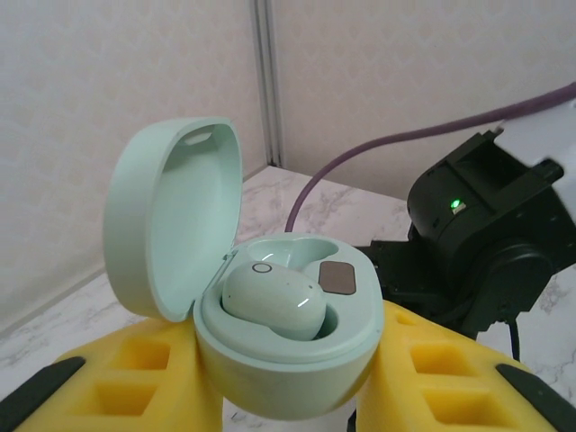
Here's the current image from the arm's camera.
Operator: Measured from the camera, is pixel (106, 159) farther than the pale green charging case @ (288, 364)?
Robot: yes
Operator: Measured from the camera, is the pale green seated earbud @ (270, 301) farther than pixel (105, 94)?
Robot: no
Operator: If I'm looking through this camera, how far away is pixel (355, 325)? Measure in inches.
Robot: 2.8 in
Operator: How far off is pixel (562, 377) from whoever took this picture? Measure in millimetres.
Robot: 383 mm
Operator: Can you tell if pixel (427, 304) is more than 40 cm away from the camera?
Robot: no
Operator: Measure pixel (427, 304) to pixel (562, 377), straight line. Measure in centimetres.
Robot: 31.3 cm
